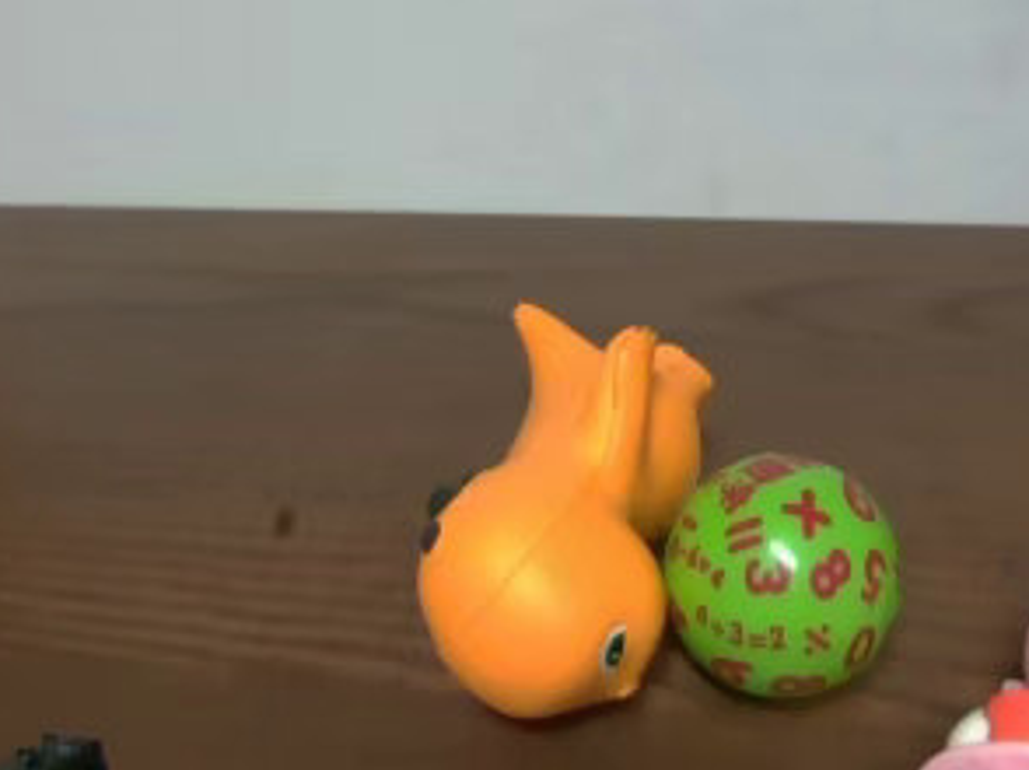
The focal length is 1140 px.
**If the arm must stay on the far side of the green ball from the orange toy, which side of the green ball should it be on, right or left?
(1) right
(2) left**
1

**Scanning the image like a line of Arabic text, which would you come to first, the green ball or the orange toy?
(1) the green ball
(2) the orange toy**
1

